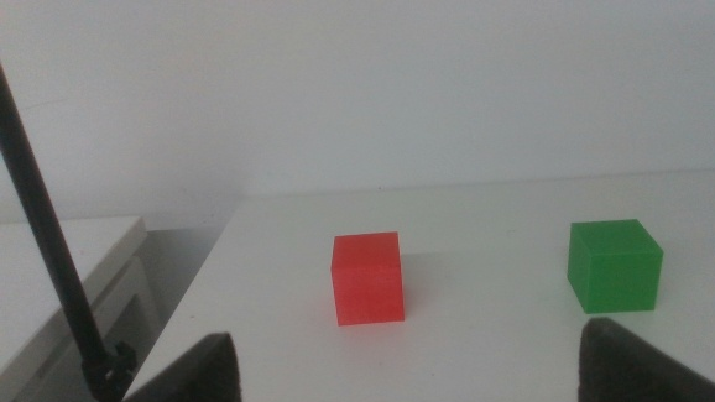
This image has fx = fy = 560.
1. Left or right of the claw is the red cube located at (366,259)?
Left
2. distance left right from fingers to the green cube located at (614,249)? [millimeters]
Right 147 millimeters
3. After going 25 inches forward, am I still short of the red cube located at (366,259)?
No
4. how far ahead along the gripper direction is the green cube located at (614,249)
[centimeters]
~25.3 centimeters
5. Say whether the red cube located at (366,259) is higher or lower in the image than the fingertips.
Higher
